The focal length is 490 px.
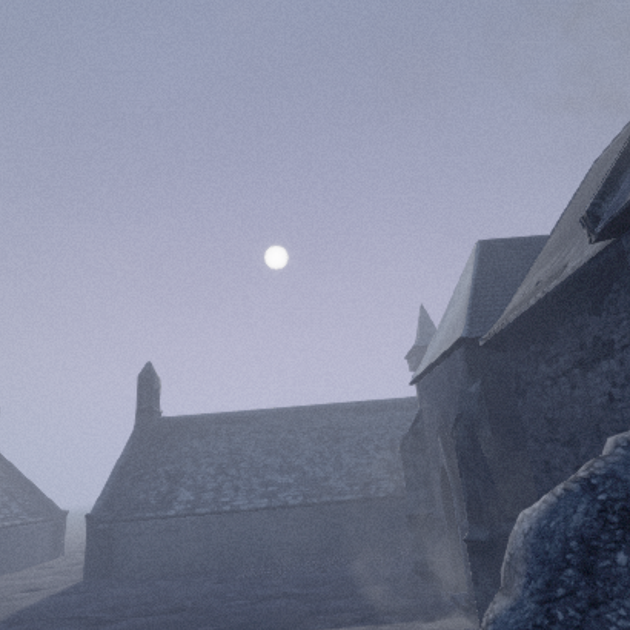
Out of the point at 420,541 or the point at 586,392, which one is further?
the point at 420,541

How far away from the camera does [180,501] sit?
2728 cm

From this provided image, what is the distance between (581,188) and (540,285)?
5025mm

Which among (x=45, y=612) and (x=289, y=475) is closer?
(x=45, y=612)

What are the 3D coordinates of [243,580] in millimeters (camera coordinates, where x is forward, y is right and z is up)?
(22081, -3283, -12076)

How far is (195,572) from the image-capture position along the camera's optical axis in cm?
2517

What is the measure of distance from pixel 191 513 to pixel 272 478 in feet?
16.1

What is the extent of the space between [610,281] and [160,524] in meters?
25.5

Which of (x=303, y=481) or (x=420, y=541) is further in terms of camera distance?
(x=303, y=481)

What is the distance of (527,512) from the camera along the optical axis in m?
5.13

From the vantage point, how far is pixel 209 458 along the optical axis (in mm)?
30360

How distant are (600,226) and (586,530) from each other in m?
4.01

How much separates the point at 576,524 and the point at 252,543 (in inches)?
968

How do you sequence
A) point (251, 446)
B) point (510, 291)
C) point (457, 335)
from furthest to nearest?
1. point (251, 446)
2. point (510, 291)
3. point (457, 335)

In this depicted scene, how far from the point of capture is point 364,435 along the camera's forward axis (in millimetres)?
31657

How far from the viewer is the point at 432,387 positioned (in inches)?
717

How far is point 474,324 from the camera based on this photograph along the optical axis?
49.3ft

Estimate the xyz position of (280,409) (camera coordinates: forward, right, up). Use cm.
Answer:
(3471, -251, -674)

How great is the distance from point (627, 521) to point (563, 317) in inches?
230

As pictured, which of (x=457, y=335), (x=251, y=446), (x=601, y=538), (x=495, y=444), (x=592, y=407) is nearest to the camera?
(x=601, y=538)

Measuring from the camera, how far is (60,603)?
20208 mm

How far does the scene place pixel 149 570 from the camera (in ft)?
84.3

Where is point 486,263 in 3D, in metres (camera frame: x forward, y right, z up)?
(17.92, 6.14, 1.83)
